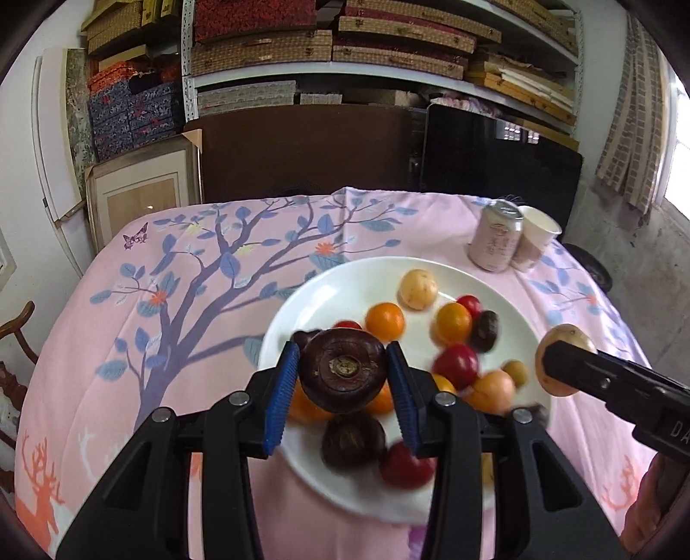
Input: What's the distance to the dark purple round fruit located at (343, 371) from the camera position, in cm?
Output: 10.9 centimetres
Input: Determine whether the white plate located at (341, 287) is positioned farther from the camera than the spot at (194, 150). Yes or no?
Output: no
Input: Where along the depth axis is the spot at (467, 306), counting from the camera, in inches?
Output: 9.6 inches
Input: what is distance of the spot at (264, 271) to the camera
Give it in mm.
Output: 312 millimetres
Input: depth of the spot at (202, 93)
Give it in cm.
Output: 73.8 centimetres
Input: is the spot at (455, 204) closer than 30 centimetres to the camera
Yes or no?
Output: no
